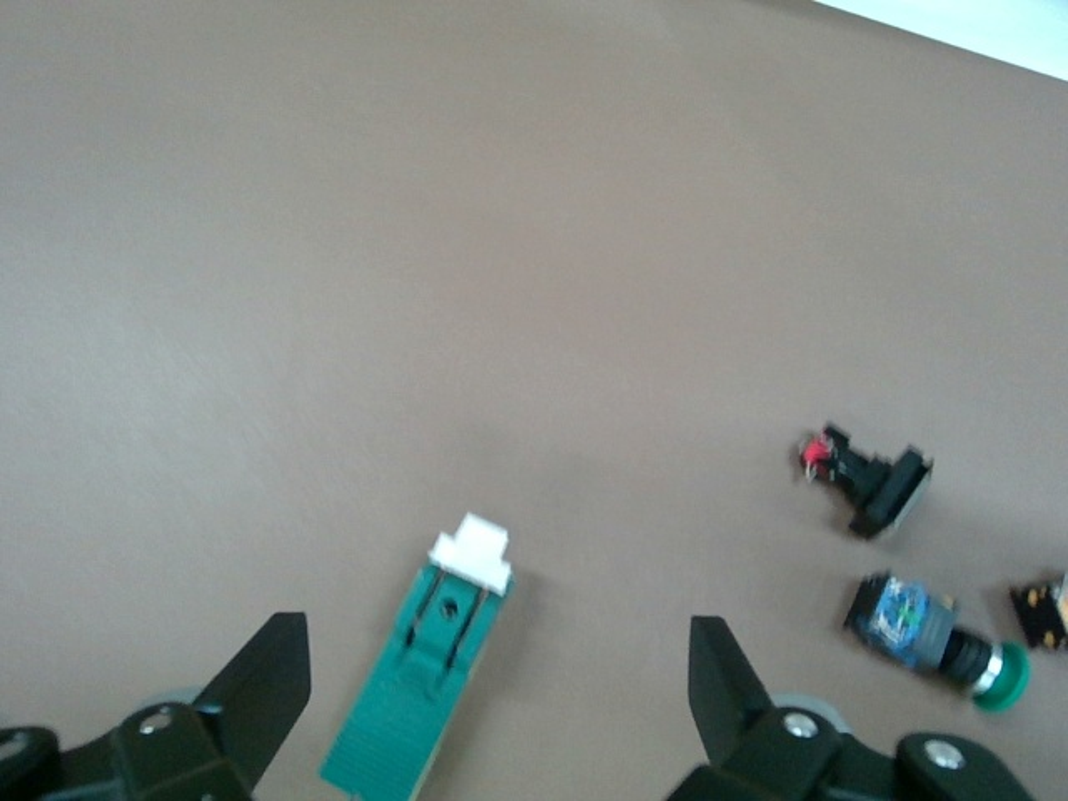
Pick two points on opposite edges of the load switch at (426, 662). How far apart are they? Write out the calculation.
Actual size ≈ 4.3 cm
Opposite edges: (386, 642), (467, 682)
Size in the image = √((467 − 386)² + (682 − 642)²) = 90 px
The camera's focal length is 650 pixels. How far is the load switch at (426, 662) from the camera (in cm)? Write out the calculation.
Depth = focal length × actual size ÷ size in the image = 650 × 4.3 ÷ 90 = 31.1 cm
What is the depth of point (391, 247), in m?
0.421
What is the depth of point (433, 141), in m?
0.455
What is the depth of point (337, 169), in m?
0.440
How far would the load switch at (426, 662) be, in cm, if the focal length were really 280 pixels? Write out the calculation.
Depth = focal length × actual size ÷ size in the image = 280 × 4.3 ÷ 90 = 13.4 cm
